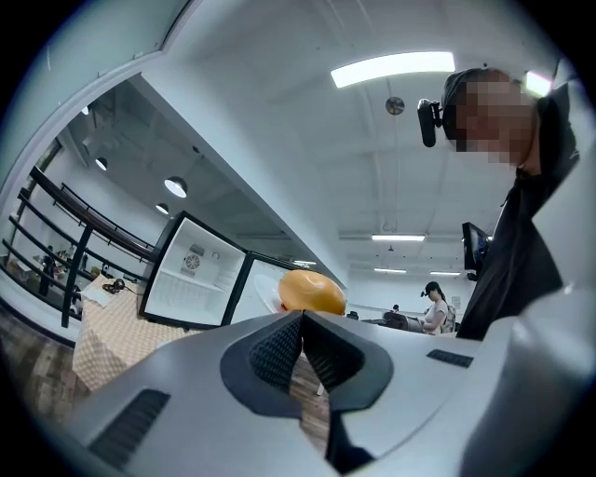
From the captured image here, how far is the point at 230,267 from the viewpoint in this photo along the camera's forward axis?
763 mm

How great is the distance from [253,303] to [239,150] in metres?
1.661

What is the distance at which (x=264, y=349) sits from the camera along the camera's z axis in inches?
2.45

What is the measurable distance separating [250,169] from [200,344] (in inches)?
75.25

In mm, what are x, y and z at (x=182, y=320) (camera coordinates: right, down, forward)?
(-517, 365, 466)

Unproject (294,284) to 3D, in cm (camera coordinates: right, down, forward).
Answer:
(-0.6, 5.7, 17.0)

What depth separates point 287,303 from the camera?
165mm

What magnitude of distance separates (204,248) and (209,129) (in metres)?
1.307

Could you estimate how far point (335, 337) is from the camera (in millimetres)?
69

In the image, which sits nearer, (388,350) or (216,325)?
(388,350)

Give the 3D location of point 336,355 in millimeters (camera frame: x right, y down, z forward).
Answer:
(21, 67, 66)

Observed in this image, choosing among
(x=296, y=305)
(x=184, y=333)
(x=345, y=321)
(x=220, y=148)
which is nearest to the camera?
(x=345, y=321)

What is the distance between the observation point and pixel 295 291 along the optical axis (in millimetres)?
165

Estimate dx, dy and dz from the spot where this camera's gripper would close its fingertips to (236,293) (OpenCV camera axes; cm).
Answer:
(-33.5, 23.1, 55.6)

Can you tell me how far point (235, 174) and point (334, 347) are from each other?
1.822 metres

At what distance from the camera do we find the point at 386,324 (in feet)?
0.620

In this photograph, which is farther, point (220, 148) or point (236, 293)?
point (220, 148)

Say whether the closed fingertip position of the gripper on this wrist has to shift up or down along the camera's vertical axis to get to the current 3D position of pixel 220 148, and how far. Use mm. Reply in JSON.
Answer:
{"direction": "up", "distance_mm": 1030}

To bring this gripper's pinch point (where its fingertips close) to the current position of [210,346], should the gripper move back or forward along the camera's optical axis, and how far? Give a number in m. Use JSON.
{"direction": "back", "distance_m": 0.059}

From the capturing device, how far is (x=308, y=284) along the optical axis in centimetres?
16.7

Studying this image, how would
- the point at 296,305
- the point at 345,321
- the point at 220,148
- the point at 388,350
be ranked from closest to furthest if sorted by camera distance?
the point at 388,350, the point at 345,321, the point at 296,305, the point at 220,148

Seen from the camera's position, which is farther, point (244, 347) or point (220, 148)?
point (220, 148)

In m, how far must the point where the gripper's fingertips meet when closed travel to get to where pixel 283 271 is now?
0.653

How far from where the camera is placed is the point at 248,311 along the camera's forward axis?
65.0 centimetres

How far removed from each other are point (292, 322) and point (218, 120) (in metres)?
1.928

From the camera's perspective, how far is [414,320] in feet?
0.528

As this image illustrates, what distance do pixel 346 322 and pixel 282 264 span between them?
690 millimetres
